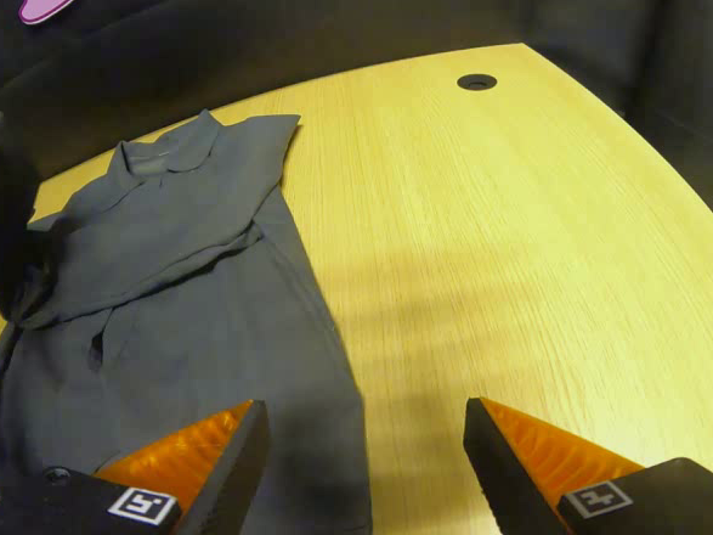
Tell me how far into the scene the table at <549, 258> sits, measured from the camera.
Maybe 0.275 meters.
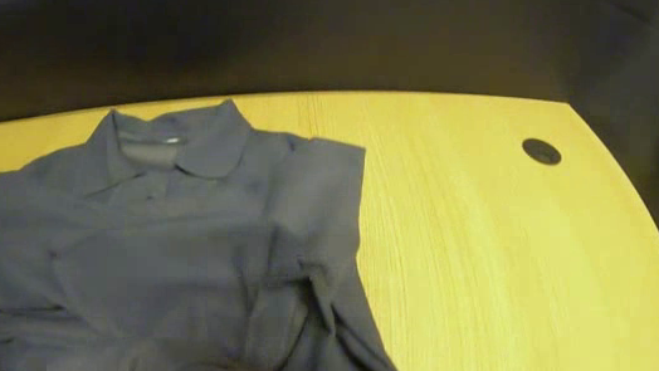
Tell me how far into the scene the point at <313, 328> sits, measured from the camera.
Maybe 0.268 meters.
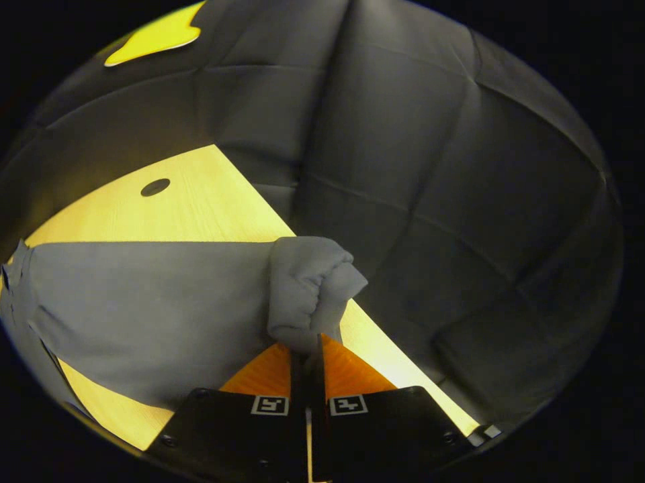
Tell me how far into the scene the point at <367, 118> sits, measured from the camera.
Maybe 0.372 meters.
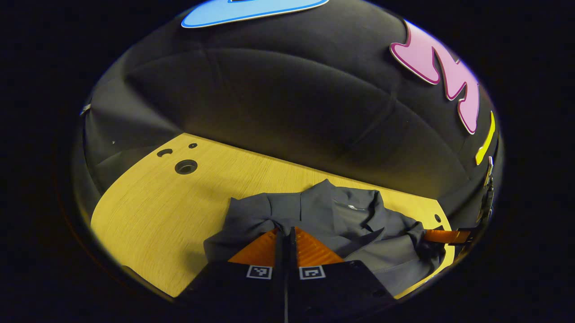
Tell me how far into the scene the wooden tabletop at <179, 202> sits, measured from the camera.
Maybe 0.187 meters.
